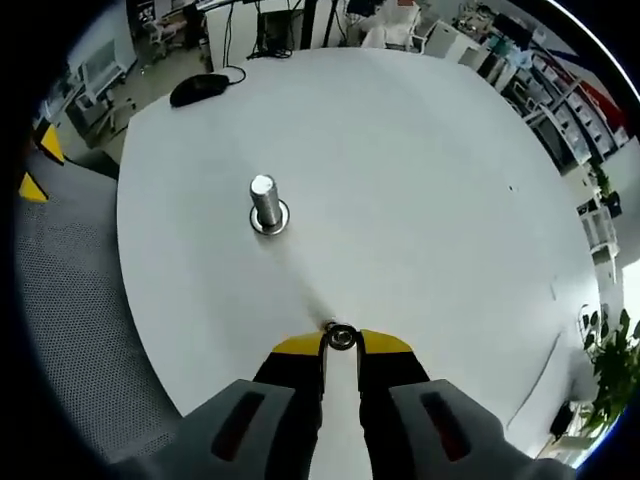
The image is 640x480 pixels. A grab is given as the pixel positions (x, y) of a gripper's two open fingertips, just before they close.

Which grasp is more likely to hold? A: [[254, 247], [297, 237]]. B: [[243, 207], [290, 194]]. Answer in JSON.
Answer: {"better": "B", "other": "misses"}

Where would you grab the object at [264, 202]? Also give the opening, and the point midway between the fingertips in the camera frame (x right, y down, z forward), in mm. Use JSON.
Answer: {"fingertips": [[243, 215], [292, 199]], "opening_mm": 41, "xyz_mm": [-50, -26, 160]}

